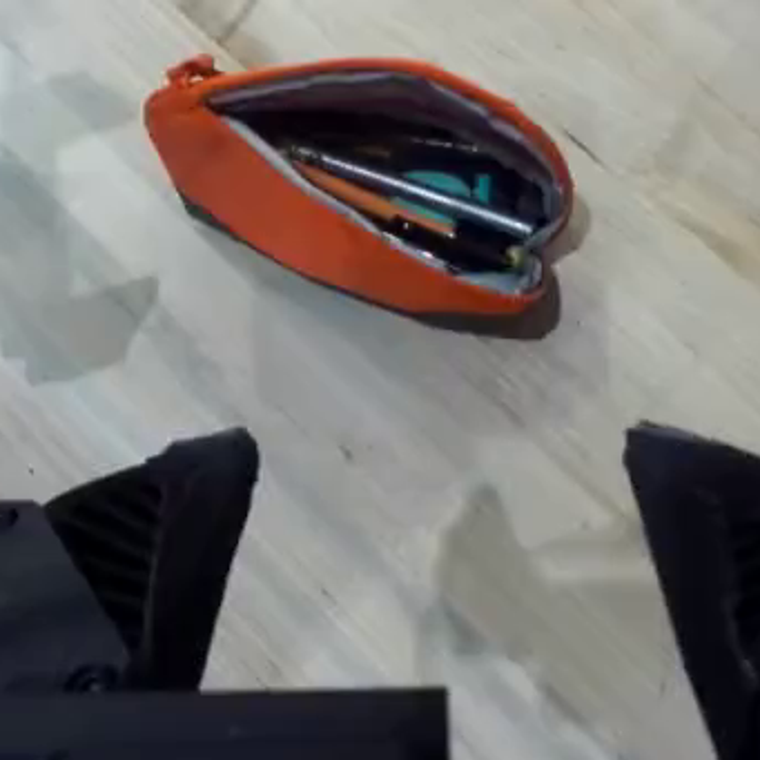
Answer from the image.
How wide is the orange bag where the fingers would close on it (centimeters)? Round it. about 11 cm
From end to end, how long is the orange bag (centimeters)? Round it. about 21 cm
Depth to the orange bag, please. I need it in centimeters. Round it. about 40 cm
